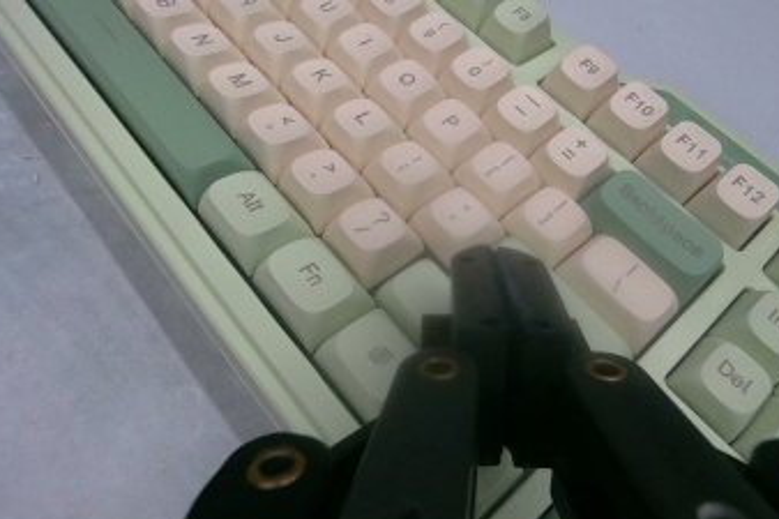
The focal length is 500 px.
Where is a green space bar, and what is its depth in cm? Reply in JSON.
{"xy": [187, 144], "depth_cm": 11.9}
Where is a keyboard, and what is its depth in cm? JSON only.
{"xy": [323, 141], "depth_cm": 12.8}
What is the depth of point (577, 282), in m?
0.118
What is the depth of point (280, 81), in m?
0.138
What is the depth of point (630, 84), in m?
0.144
